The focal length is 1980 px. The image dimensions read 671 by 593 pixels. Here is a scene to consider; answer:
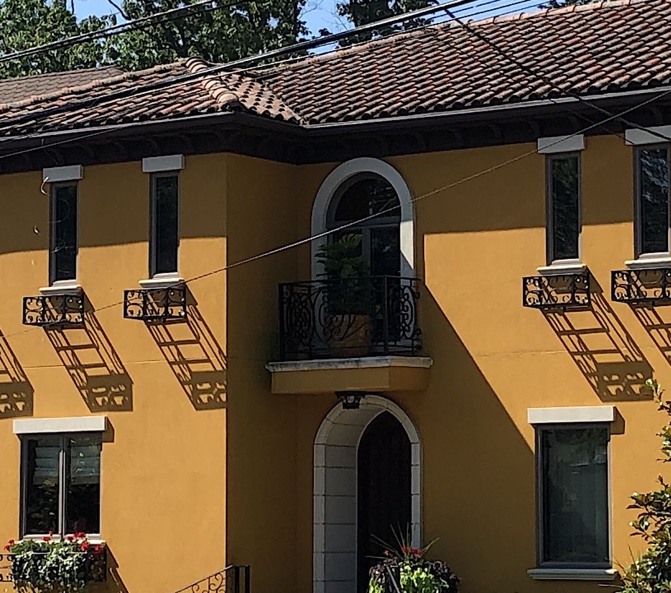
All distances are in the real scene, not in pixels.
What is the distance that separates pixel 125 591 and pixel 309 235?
16.8 feet

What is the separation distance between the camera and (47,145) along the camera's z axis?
26638mm

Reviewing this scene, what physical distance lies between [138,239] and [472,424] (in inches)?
200

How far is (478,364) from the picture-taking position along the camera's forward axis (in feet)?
79.4

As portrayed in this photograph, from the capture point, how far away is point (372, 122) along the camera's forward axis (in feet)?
81.5

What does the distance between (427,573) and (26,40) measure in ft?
84.9

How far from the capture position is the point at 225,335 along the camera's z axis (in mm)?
24916

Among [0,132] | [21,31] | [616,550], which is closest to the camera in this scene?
[616,550]

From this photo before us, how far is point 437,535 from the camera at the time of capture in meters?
24.4

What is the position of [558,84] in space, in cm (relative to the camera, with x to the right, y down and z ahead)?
(267, -254, 2364)

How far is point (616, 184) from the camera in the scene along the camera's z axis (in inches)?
920

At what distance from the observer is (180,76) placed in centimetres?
2357

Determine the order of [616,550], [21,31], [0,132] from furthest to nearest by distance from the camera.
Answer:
[21,31], [0,132], [616,550]

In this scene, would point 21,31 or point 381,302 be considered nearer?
point 381,302

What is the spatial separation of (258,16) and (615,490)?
70.2ft

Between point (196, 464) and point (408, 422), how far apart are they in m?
2.71

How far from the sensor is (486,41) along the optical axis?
24.7 metres

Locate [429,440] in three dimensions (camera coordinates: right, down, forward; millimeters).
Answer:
(1162, 1793, 24605)

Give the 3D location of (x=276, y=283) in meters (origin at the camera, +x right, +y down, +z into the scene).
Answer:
(-0.76, -0.17, 25.69)

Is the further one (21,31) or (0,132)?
(21,31)

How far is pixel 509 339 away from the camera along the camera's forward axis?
24.0 meters

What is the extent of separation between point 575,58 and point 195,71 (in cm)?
469
